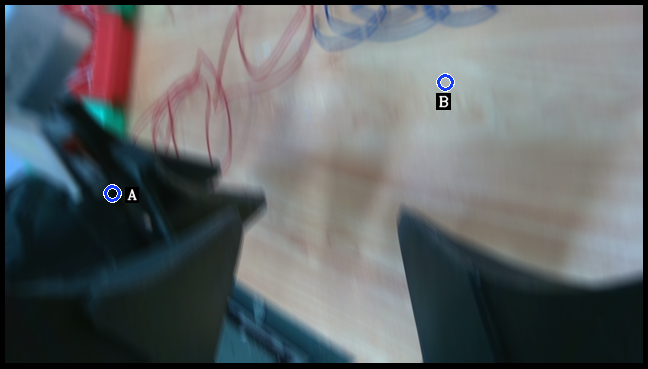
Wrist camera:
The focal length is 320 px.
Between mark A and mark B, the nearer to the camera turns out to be mark A.
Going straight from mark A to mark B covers 18.5 cm.
